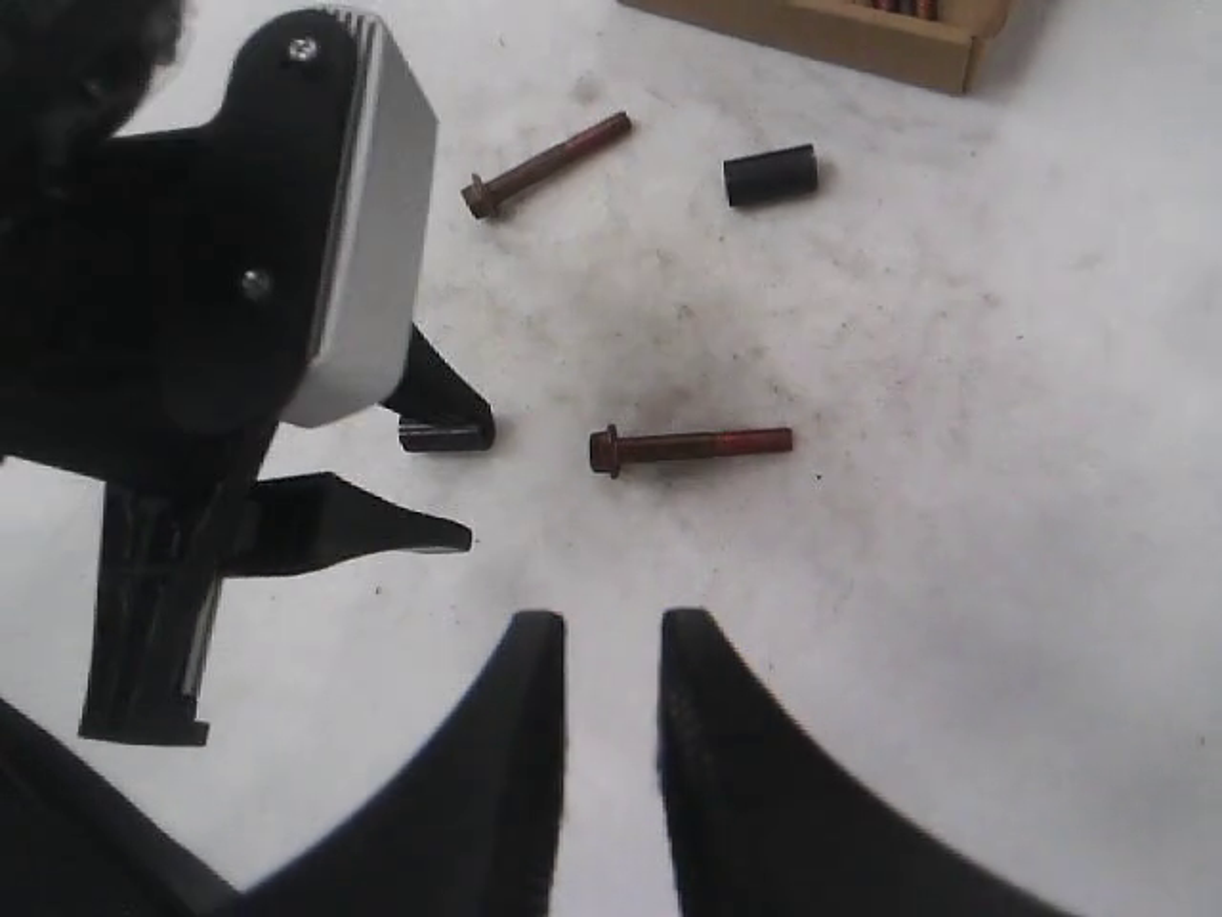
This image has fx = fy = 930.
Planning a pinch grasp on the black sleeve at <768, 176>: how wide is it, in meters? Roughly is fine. 0.02
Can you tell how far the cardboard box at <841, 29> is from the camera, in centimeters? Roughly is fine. 34
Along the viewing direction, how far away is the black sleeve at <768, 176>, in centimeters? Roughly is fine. 35
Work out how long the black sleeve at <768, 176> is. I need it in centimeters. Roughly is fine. 3
